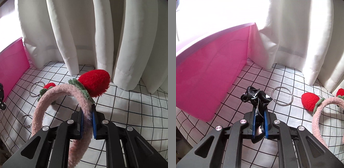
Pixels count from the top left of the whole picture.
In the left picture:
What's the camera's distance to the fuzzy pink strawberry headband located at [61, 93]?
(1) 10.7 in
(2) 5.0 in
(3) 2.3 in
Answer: 2
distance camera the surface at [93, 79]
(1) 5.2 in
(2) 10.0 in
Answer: 1
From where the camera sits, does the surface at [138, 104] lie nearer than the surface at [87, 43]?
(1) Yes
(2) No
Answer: 1
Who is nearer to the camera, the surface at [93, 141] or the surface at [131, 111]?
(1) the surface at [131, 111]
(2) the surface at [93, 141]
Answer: 2
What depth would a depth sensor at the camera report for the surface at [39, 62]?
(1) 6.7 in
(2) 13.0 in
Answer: 2
